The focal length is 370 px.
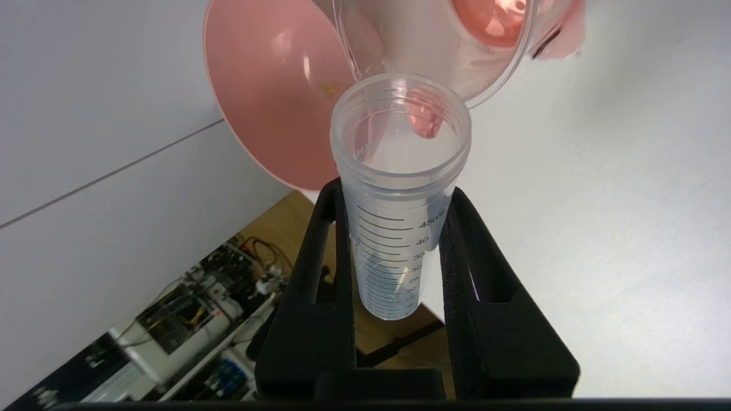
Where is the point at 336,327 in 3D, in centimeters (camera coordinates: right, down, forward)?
(-0.5, 2.5, 7.5)

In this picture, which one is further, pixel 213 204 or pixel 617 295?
pixel 213 204

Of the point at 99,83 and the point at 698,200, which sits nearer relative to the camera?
the point at 698,200

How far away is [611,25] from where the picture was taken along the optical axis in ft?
0.62

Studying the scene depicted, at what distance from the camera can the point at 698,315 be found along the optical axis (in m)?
0.24

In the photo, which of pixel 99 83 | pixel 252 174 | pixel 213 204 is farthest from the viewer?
pixel 252 174

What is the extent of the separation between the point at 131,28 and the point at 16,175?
0.491 ft

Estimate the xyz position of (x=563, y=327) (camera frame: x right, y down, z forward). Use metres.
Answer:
(0.174, 0.107, 0.315)

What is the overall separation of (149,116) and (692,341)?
1.601 ft

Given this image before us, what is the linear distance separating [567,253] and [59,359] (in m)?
0.69

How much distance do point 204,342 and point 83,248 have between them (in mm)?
2113

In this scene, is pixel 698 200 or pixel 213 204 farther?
pixel 213 204

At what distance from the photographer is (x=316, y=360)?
68mm

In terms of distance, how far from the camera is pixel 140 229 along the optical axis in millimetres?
483

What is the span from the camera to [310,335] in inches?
2.87

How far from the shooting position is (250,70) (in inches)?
11.64

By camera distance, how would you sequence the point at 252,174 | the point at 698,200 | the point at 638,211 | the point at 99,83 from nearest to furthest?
the point at 698,200 < the point at 638,211 < the point at 99,83 < the point at 252,174

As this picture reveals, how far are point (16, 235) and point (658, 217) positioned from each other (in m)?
0.51

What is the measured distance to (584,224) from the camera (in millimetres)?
254

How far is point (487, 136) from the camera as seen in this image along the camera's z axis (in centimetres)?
26.1

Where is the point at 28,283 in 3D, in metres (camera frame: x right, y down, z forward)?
(-0.349, 0.085, 0.383)

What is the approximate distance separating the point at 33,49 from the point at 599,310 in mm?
445

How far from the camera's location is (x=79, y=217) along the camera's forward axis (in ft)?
1.24
